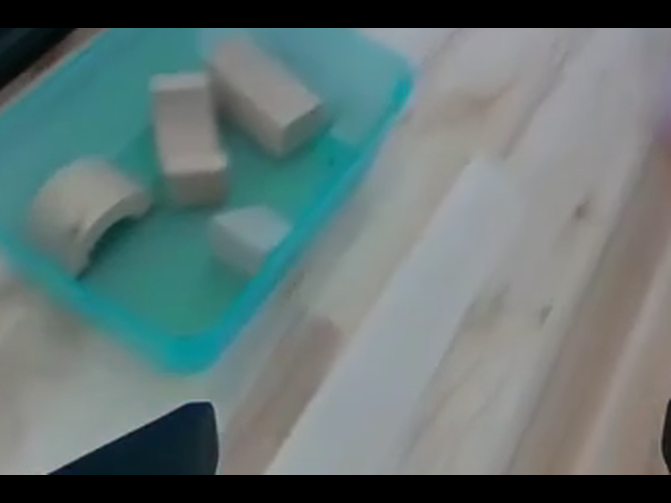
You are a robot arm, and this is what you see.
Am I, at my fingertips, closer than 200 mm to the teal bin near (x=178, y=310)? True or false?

False.

